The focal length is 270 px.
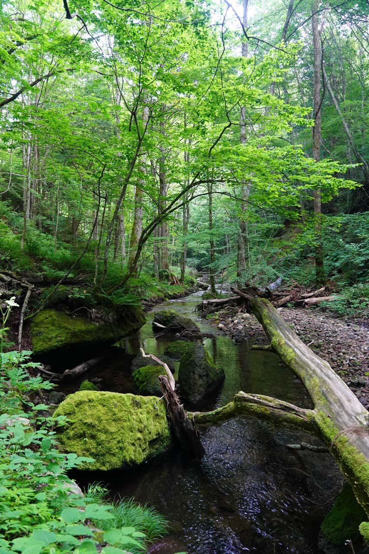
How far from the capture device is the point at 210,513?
312 centimetres

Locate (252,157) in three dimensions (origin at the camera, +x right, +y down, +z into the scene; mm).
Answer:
(1566, -2740, 6105)

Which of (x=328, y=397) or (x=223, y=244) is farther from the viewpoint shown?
(x=223, y=244)

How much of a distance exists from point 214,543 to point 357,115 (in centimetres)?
1849

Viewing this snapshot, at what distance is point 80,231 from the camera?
59.2 feet

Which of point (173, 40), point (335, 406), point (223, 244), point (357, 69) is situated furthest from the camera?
point (223, 244)

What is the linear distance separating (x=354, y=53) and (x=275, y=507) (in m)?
23.6

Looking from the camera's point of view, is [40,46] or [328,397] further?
[40,46]

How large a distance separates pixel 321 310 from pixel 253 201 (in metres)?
5.54

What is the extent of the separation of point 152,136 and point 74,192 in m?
3.45

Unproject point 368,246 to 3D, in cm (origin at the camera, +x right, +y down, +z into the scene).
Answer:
(749, -124, 1085)

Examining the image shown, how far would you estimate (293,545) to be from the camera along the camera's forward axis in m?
2.71

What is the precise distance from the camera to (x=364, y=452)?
251cm

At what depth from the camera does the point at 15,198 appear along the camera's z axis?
17.6m

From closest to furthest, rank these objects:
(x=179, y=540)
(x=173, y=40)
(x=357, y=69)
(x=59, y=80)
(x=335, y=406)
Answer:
(x=179, y=540) → (x=335, y=406) → (x=173, y=40) → (x=59, y=80) → (x=357, y=69)

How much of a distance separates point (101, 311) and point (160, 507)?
540 cm

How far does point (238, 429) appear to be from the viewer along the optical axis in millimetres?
4711

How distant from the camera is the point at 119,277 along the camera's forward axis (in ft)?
28.8

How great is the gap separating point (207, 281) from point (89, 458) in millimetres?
29758

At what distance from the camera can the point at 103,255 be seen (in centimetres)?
1041

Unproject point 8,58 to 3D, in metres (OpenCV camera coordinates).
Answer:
(-3.52, -4.36, 5.31)

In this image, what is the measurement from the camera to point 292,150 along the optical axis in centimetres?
632

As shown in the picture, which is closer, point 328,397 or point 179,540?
point 179,540
